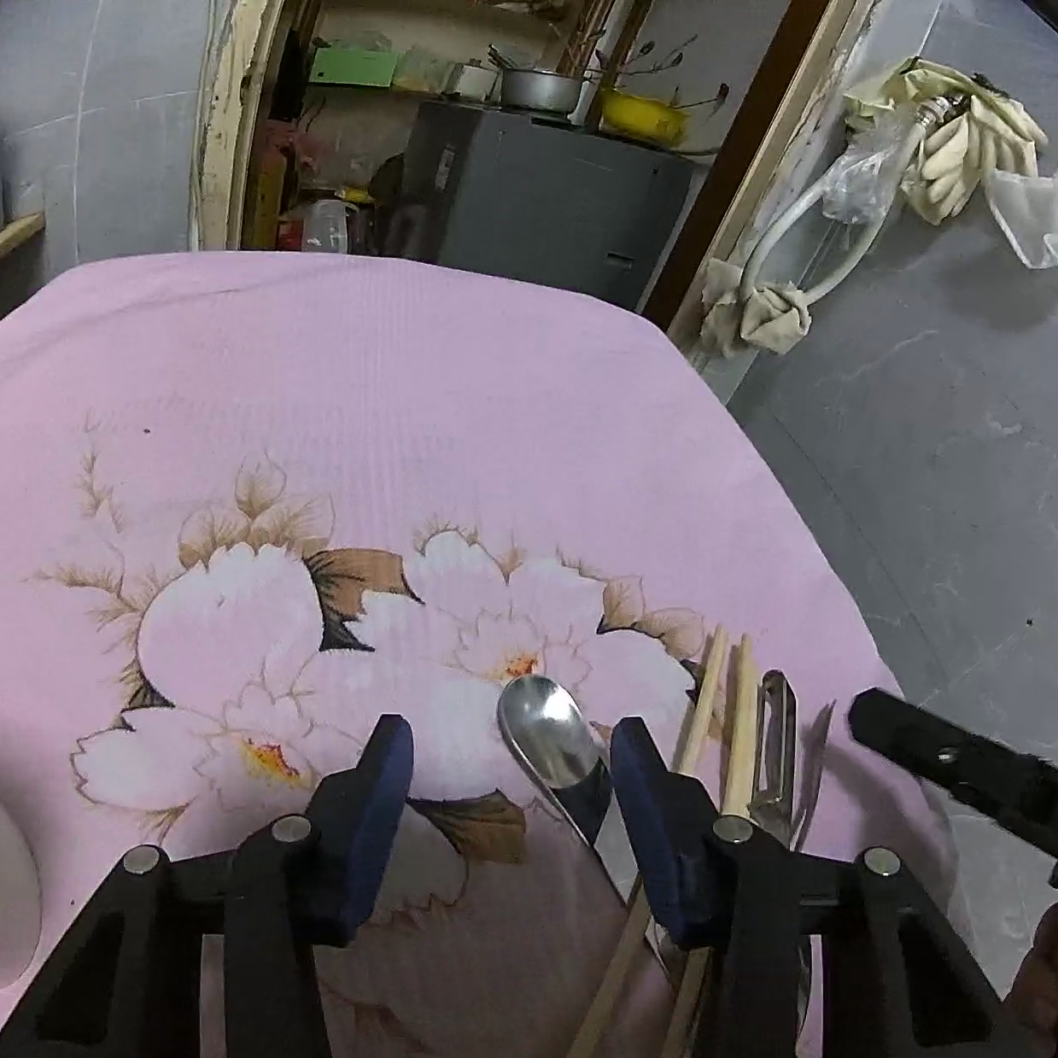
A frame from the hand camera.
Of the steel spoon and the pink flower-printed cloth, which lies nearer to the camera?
the steel spoon

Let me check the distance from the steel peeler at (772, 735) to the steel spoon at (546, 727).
7.8 cm

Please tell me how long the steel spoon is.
4.4 cm

